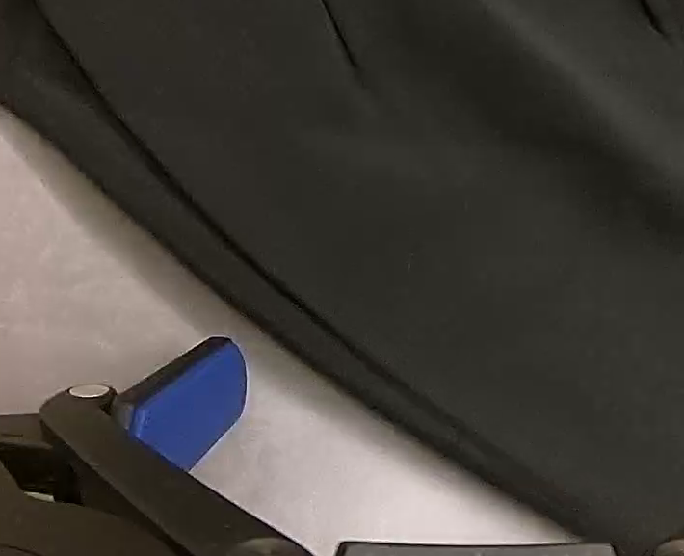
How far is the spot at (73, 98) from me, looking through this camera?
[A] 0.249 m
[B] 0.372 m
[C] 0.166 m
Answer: C
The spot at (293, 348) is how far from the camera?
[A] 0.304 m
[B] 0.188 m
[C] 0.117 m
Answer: B
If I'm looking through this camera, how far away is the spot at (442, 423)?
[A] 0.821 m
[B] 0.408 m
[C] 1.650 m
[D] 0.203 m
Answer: D
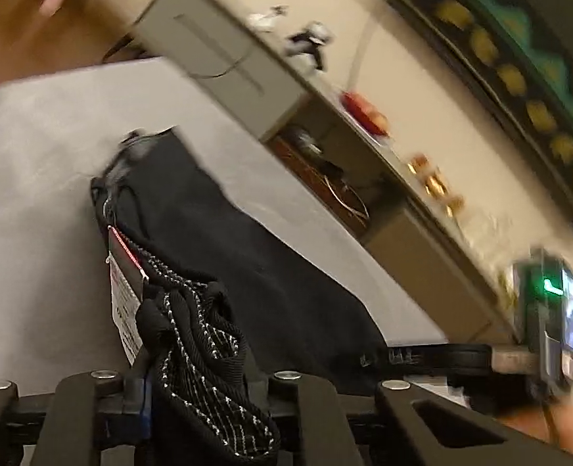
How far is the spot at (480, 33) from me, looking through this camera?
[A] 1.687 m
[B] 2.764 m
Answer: A
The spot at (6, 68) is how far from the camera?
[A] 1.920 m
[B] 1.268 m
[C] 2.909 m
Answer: B
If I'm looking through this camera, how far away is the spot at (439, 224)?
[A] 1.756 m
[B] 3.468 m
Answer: A
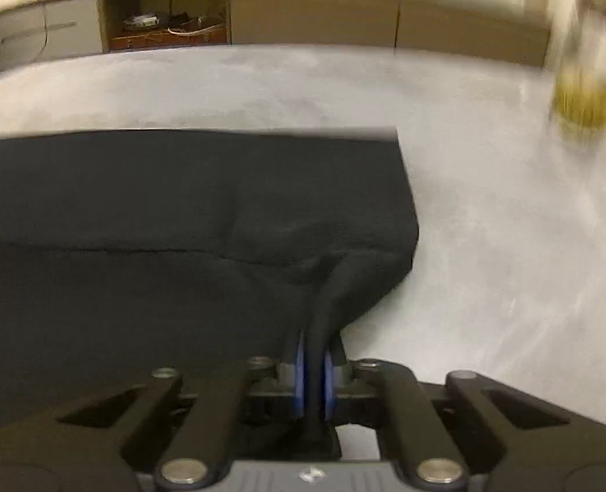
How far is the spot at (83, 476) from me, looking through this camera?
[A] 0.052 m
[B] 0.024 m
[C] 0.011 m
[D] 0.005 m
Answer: A
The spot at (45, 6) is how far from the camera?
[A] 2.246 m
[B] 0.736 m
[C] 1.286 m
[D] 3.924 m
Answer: C
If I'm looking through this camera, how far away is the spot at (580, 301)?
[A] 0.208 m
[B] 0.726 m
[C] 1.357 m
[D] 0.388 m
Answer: A
